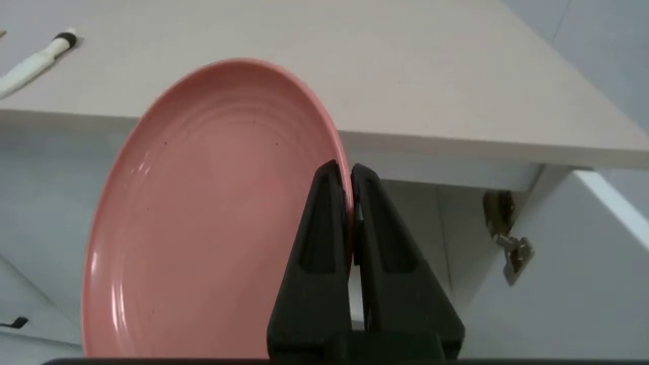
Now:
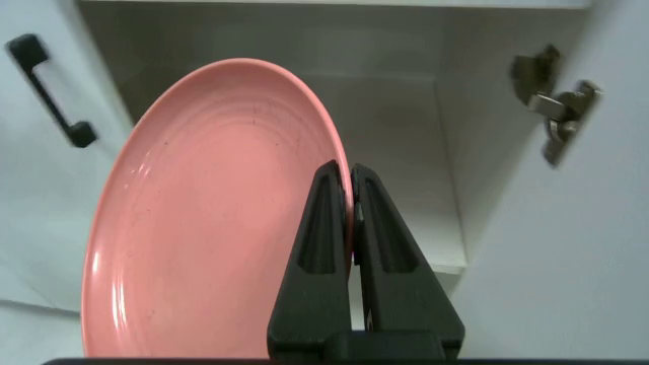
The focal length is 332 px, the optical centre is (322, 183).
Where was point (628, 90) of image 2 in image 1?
[544, 264]
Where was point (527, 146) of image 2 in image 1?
[495, 258]
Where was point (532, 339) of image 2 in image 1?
out of view
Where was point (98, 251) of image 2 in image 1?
moved
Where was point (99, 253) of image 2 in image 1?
moved
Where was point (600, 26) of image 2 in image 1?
[532, 212]
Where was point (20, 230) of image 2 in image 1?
hidden
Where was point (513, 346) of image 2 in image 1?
out of view
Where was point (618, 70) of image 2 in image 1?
[540, 248]
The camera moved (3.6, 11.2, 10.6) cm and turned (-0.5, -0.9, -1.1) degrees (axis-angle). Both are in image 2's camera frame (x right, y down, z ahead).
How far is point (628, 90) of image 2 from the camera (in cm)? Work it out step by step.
Match in image 1: (544, 264)
Lens distortion: small
Without the rotation = (544, 264) rotated by (0.5, 0.9, 1.1) degrees = (550, 266)
Disparity in y = 266 - 90 = 176 px
Pixels from centre = 266 - 183 = 83 px
Depth = (focal length · move down - pixels from centre · move ahead) / disparity = (332 · 11.2 - 83 · 10.6) / 176 = (3718.4 - 879.8) / 176 = 2838.6 / 176 = 16.1 cm
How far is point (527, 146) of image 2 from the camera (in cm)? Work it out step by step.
Match in image 1: (495, 258)
Lens distortion: small
Without the rotation = (495, 258) rotated by (0.5, 0.9, 1.1) degrees = (500, 259)
Disparity in y = 259 - 146 = 113 px
Pixels from centre = 259 - 183 = 76 px
Depth = (focal length · move down - pixels from centre · move ahead) / disparity = (332 · 11.2 - 76 · 10.6) / 113 = (3718.4 - 805.6) / 113 = 2912.8 / 113 = 25.8 cm
